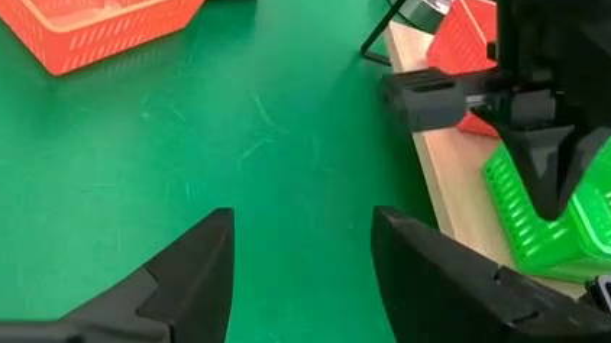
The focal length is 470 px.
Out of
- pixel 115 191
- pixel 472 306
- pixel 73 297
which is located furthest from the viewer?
pixel 115 191

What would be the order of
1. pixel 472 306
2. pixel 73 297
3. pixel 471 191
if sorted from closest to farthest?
pixel 472 306 < pixel 73 297 < pixel 471 191

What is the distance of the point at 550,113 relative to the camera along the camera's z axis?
0.247 metres

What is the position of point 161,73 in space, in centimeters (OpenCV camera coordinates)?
(-10.8, -7.4, 33.9)

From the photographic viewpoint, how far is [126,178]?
28.1cm

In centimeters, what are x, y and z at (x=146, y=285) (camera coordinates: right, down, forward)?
(-2.3, 1.6, 6.6)

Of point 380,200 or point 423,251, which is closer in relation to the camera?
point 423,251

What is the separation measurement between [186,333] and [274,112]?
318 mm

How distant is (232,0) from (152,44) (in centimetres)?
11.0

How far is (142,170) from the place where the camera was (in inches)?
11.37

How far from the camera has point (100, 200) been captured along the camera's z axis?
10.44 inches

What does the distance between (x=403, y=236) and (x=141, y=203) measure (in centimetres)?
22.0

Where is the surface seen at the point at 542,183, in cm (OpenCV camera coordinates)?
(13.0, 0.6, 27.4)

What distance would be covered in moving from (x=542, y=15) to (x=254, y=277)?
8.13 inches

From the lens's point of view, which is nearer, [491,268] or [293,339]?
[491,268]

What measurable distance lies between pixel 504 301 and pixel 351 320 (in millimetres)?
250

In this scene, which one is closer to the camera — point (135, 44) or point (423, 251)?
point (423, 251)

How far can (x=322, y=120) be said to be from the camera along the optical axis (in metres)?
0.393

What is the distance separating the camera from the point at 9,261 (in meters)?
0.225

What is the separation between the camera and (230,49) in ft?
1.275

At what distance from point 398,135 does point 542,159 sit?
0.563ft

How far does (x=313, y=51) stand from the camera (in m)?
0.441

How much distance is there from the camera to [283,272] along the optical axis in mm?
299
